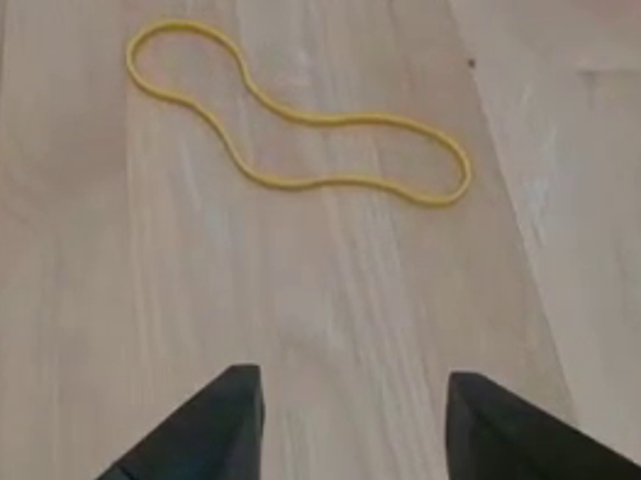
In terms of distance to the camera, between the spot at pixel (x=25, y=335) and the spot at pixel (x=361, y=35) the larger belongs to the spot at pixel (x=361, y=35).
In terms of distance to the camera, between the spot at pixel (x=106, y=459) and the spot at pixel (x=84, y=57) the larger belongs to the spot at pixel (x=84, y=57).
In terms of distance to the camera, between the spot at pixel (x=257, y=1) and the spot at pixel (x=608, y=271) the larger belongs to the spot at pixel (x=257, y=1).
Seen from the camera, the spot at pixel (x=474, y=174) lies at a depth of 12.0 inches.
